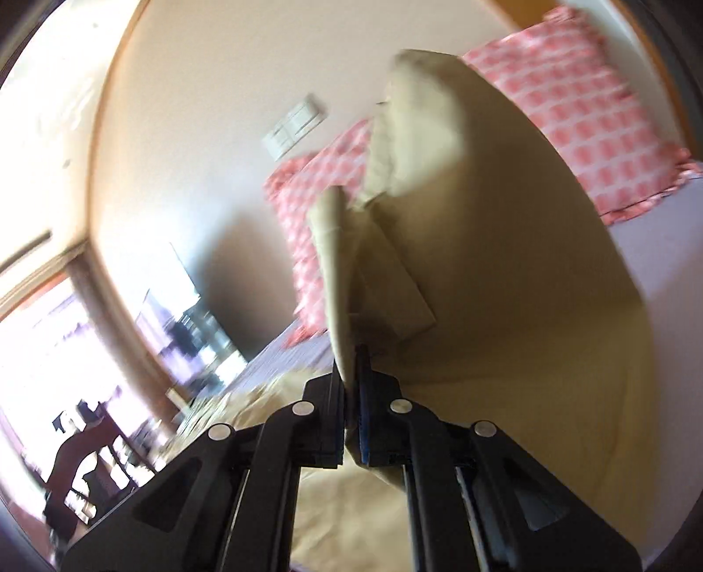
Relative to the camera, the spot at (333, 437) sits at a depth of 6.7 centimetres.
Seen from the camera, of the spot at (552, 132) and the spot at (244, 339) the further one is the spot at (244, 339).
The camera sees the spot at (145, 289) at a depth of 148.4 centimetres.
From the viewpoint of this photo, the spot at (248, 339) is 110.5 centimetres away.
The estimated depth of the spot at (258, 63) from the camera is 54.3 centimetres.
The spot at (301, 75) appears at a camera distance of 53.3 centimetres.
The 3D distance between the spot at (248, 339) and the spot at (552, 132) comes to 120.6 centimetres.
